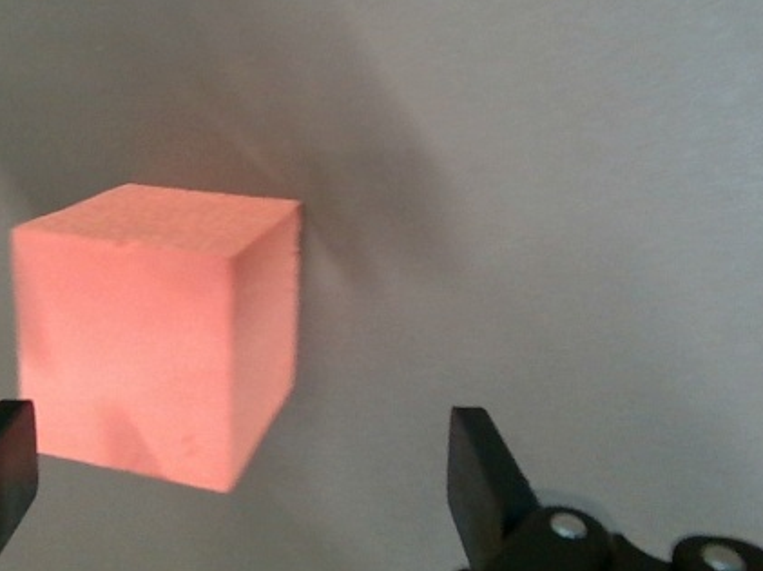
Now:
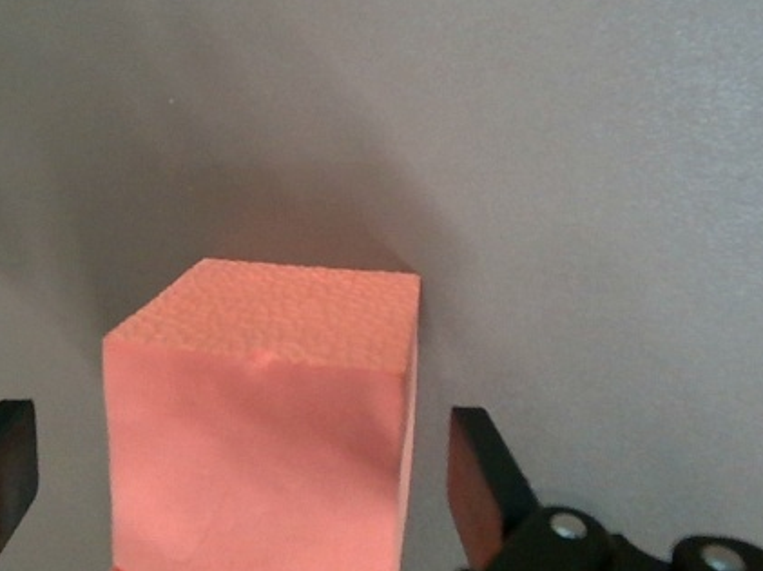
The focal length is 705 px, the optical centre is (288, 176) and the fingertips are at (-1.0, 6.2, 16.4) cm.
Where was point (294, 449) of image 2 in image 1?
[154, 315]
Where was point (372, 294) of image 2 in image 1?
[248, 211]
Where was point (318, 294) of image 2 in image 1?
[203, 209]
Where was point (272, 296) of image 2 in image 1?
[165, 209]
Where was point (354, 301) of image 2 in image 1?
[229, 215]
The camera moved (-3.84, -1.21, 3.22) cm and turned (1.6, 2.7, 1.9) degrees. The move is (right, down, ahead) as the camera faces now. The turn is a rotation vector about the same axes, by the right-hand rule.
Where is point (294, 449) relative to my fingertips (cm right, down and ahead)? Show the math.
Match in image 1: (154, 315)
Lens distortion: small
Without the rotation = (154, 315) rotated by (-1.6, -2.7, -1.9) degrees = (123, 342)
Parallax in x = 123 - 294 = -171 px
Pixels from centre = 123 - 288 = -165 px
Depth = (focal length * move right - pixels from centre * move ahead) / parallax = (705 * (-3.84) - (-165) * 3.22) / (-171) = (-2707.2 - (-531.3)) / (-171) = -2175.9 / (-171) = 12.7 cm
Right of the camera = (x - centre x) * depth / focal length = (294 - 288) * 12.7 / 705 = 0.1 cm
Down from the camera = (y - centre y) * depth / focal length = (449 - 176) * 12.7 / 705 = 4.9 cm
From the fingertips = (right, down, depth) - fingertips = (0.1, 4.9, 12.7) - (-1.0, 6.2, 16.4) = (1.1, -1.3, -3.7) cm
Is that point where the fingertips would close? maybe
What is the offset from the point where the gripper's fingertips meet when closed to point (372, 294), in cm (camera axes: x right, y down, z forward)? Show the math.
Match in image 1: (248, 211)
Lens distortion: small
Without the rotation = (248, 211) rotated by (-1.6, -2.7, -1.9) degrees = (216, 233)
Parallax in x = 216 - 372 = -156 px
Pixels from centre = 216 - 288 = -72 px
Depth = (focal length * move right - pixels from centre * move ahead) / parallax = (705 * (-3.84) - (-72) * 3.22) / (-156) = (-2707.2 - (-231.84)) / (-156) = -2475.36 / (-156) = 15.9 cm
Right of the camera = (x - centre x) * depth / focal length = (372 - 288) * 15.9 / 705 = 1.9 cm
Down from the camera = (y - centre y) * depth / focal length = (294 - 176) * 15.9 / 705 = 2.7 cm
From the fingertips = (right, down, depth) - fingertips = (1.9, 2.7, 15.9) - (-1.0, 6.2, 16.4) = (2.9, -3.5, -0.5) cm
Is that point where the fingertips would close? no
